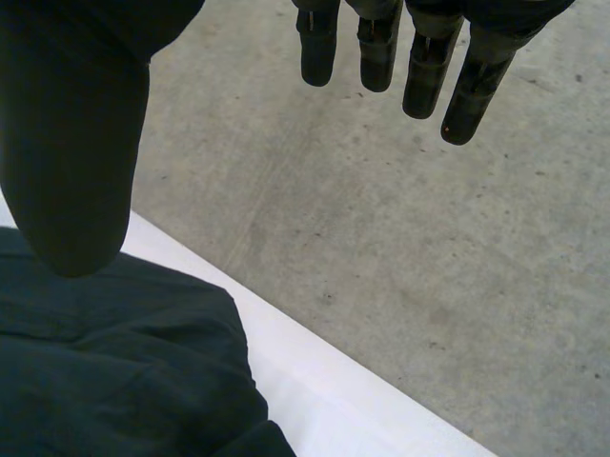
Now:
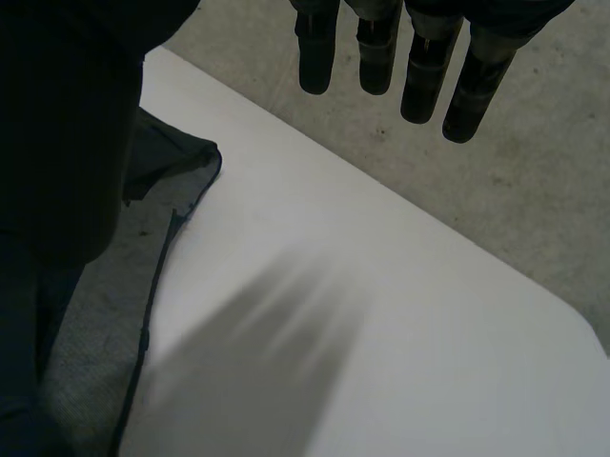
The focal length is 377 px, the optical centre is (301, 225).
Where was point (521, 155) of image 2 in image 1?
[450, 323]
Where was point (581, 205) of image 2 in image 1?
[505, 368]
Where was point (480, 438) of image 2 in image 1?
out of view
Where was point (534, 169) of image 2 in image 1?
[462, 336]
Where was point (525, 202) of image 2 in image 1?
[458, 364]
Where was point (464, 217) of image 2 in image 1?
[407, 377]
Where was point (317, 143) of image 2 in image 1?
[269, 304]
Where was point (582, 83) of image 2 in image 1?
[490, 267]
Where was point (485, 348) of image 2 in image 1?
out of view
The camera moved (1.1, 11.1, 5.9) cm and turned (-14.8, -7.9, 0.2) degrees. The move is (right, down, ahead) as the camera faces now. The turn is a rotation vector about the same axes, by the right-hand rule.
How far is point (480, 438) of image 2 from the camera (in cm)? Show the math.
Match in image 1: out of view, so can't triangulate
Depth by eye ≈ 27.3 cm
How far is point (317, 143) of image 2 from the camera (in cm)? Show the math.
Match in image 1: (269, 304)
Lens distortion: small
Without the rotation = (269, 304) rotated by (14.8, 7.9, -0.2) degrees = (322, 205)
Parallax in y = 205 − 143 = 62 px
Pixels from centre = 205 − 225 = -20 px
Depth = (focal length × move down − pixels from centre × move ahead) ÷ parallax = (377 × 11.1 − (-20) × 5.9) ÷ 62 = (4184.7 − (-118)) ÷ 62 = 4302.7 ÷ 62 = 69.4 cm
